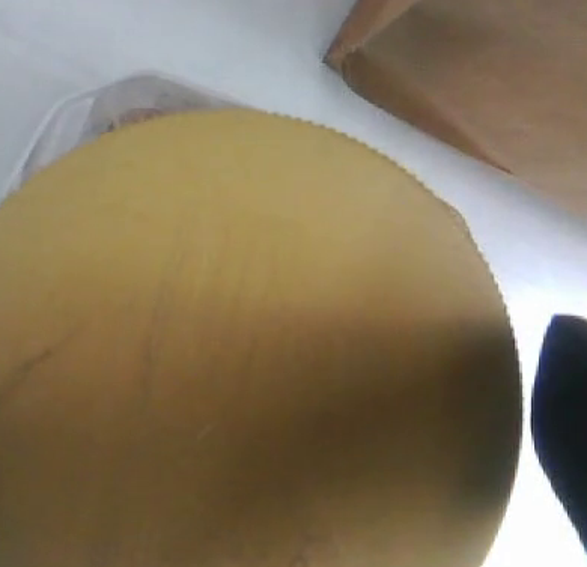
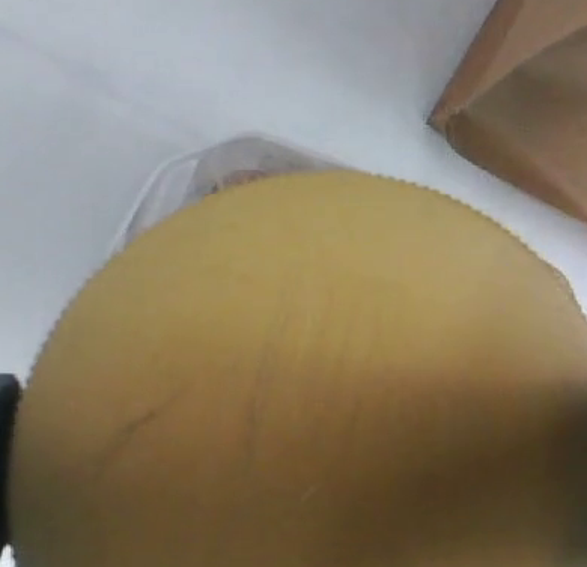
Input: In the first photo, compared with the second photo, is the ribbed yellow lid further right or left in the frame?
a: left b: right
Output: a
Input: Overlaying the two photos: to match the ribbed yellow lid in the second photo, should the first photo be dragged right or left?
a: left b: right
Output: b
